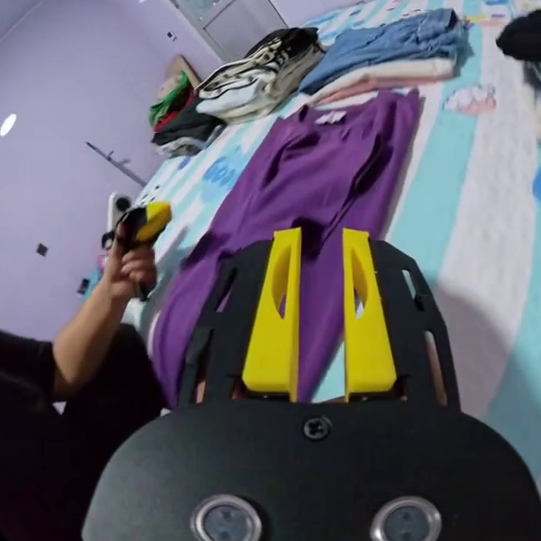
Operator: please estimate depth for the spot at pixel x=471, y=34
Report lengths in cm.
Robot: approximately 27.4 cm
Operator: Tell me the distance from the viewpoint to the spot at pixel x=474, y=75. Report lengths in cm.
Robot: approximately 24.6 cm
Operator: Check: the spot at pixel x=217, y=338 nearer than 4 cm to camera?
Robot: nope
